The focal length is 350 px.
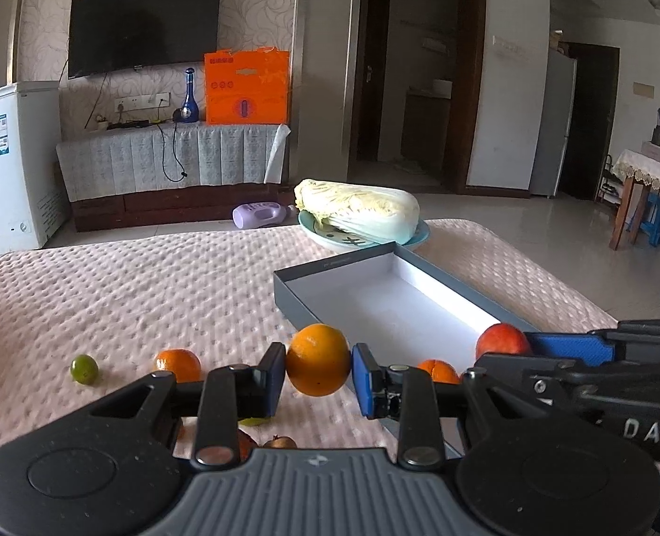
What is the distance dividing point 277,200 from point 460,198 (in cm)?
159.9

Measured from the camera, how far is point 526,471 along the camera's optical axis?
0.048m

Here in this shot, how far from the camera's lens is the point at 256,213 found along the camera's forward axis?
1702 mm

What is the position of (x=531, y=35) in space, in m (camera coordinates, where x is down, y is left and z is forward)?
(-1.950, -1.717, 2.098)

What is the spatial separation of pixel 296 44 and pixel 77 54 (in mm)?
1348

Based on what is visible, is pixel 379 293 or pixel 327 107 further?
pixel 327 107

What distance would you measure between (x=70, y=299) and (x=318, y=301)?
31.2 cm

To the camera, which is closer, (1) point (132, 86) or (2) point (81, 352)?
(2) point (81, 352)

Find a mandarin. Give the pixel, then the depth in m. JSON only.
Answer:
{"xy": [178, 363], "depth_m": 0.252}

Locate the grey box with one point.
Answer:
(302, 299)

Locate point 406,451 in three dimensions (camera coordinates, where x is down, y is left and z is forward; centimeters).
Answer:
(3.6, -1.5, 6.0)

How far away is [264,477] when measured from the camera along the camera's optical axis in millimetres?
51

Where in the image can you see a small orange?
(438, 370)

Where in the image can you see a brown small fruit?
[280, 442]

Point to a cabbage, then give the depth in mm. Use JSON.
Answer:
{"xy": [358, 208], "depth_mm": 510}

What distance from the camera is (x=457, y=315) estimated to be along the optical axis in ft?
1.261

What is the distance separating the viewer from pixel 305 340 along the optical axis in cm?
15.9

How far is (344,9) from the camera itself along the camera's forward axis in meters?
1.761

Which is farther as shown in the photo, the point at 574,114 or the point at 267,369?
the point at 574,114

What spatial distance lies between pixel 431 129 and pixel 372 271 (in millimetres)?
3102

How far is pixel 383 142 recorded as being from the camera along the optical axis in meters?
3.528

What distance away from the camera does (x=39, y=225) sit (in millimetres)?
1310
